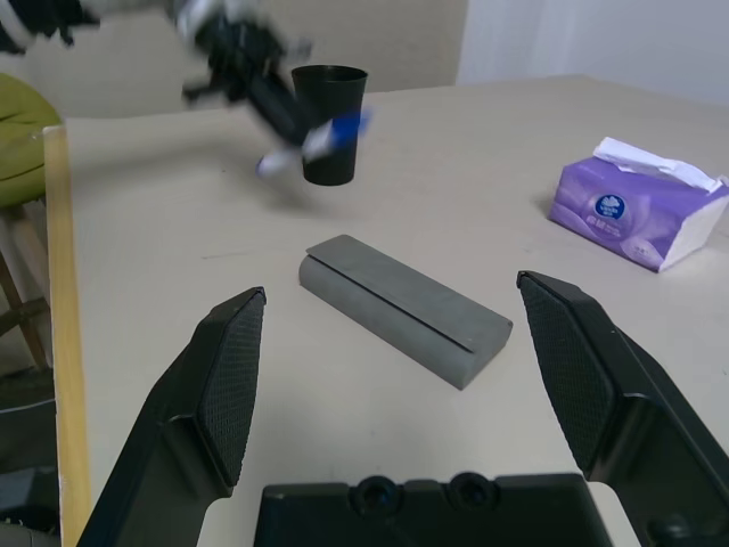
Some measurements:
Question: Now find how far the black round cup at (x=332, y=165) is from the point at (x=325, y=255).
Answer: ~197 millimeters

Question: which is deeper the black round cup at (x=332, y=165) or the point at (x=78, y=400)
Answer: the black round cup at (x=332, y=165)

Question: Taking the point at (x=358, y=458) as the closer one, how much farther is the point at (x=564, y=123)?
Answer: ~536 millimeters

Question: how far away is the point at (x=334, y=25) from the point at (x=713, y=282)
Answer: ~1122 millimeters

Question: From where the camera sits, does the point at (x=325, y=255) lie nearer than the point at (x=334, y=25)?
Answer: yes

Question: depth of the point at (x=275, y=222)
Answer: ~450 millimeters

